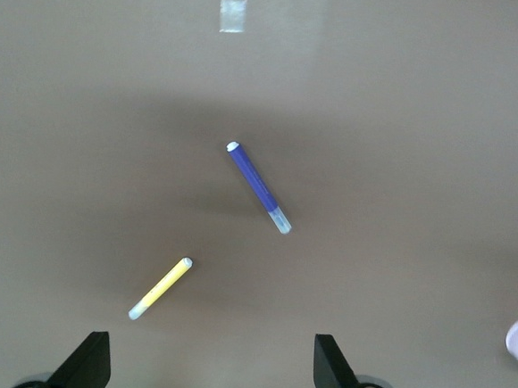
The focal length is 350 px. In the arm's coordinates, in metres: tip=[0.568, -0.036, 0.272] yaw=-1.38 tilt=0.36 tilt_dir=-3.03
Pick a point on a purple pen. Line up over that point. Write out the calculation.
Purple pen: pixel (235, 149)
Where the gripper would land: (232, 162)
Offset right in the image: about 0.005 m
Offset up in the image: about 0.018 m
Image right, in the arm's axes = (cos(yaw), sin(yaw)) = (cos(-1.38), sin(-1.38)) = (0.190, -0.982)
Image up, in the arm's axes = (-sin(yaw), cos(yaw)) = (0.982, 0.190)
Move = offset right * image right + offset up * image up = 0.005 * (0.190, -0.982) + 0.018 * (0.982, 0.190) = (0.019, -0.001) m
Goal = tip + move = (0.568, -0.036) + (0.019, -0.001) = (0.587, -0.037) m
Distance to move = sqrt(0.019^2 + (-0.001)^2) = 0.019 m
Already lined up (within 0.02 m)? 0.019 < 0.02, so yes
